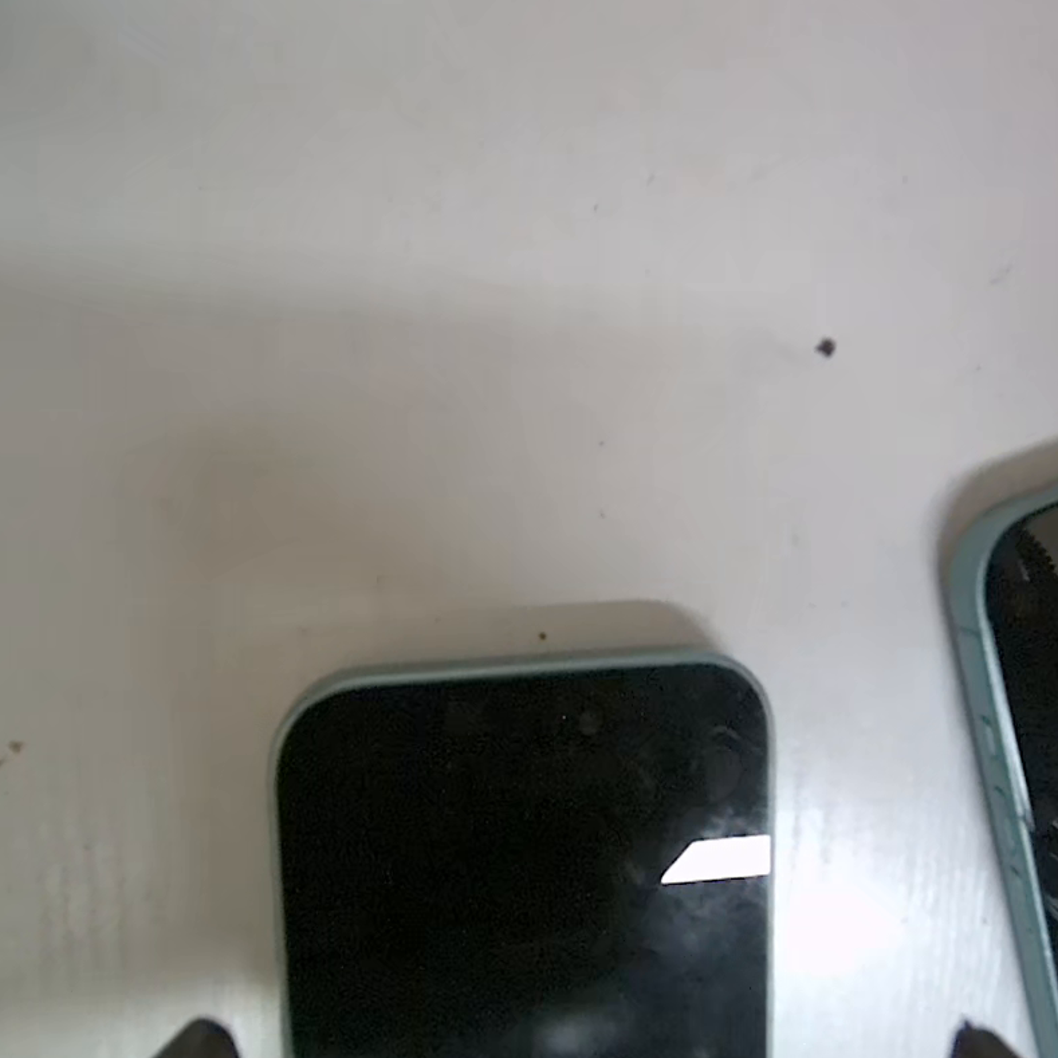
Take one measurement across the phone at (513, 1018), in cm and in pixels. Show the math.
Real size: about 7.0 cm
Edge pixels: (288, 1024), (767, 1013)
Apparent size = sqrt((767 - 288)^2 + (1024 - 1013)^2) = 479 px
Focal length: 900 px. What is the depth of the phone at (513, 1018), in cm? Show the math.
Distance from the camera = focal length * real size / apparent size = 900 * 7.0 / 479 = 13.2 cm
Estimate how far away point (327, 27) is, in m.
0.119
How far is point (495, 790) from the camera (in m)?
0.126
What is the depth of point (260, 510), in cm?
12.3
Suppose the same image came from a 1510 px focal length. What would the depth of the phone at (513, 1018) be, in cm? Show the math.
Distance from the camera = focal length * real size / apparent size = 1510 * 7.0 / 479 = 22.1 cm
